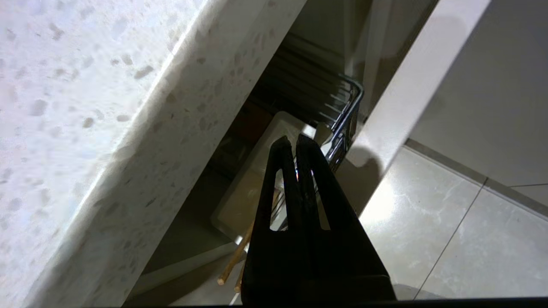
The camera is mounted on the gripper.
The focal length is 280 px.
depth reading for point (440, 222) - 80.4 cm
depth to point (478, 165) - 72.0 cm
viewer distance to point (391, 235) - 85.0 cm
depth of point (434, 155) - 80.6 cm
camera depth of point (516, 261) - 73.9 cm
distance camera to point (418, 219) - 82.7 cm
